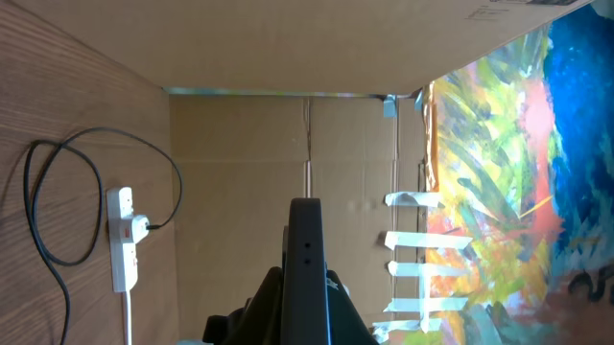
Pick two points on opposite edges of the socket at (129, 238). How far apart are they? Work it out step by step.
Actual size ≈ 20.6 cm
Edge pixels: (125, 187), (133, 286)
Apparent size = √((133 − 125)² + (286 − 187)²) = 99 px
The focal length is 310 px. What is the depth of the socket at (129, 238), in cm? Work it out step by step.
Distance from the camera = focal length × actual size ÷ apparent size = 310 × 20.6 ÷ 99 = 64.5 cm
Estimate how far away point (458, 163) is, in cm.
108.7
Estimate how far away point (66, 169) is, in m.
0.47
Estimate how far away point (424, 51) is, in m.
0.59
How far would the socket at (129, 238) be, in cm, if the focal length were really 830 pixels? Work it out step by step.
Distance from the camera = focal length × actual size ÷ apparent size = 830 × 20.6 ÷ 99 = 172.7 cm
